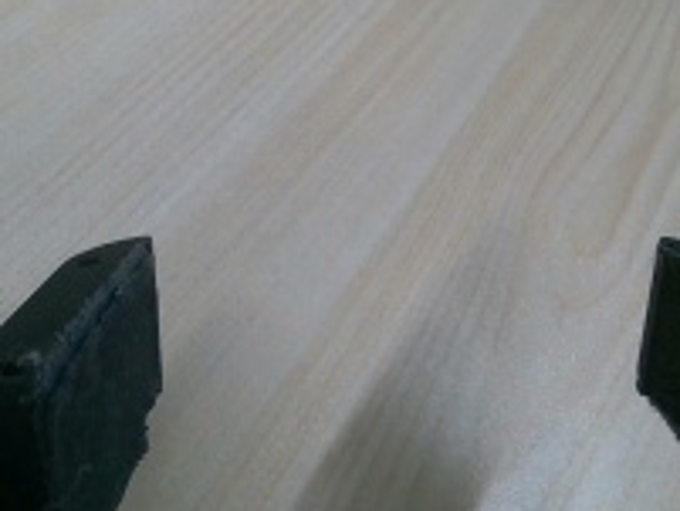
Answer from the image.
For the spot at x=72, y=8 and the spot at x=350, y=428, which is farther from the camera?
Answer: the spot at x=72, y=8
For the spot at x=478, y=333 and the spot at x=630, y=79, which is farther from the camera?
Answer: the spot at x=630, y=79
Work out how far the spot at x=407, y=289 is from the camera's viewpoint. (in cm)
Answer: roughly 13.6 centimetres
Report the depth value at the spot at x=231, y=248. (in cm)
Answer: roughly 13.0 centimetres
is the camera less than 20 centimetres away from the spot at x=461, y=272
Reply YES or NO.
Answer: YES
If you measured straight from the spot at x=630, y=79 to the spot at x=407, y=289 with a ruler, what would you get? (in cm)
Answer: roughly 9.0 centimetres
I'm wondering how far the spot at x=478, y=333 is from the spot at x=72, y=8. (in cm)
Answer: roughly 10.2 centimetres
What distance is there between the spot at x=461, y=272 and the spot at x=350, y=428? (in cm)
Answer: roughly 3.9 centimetres
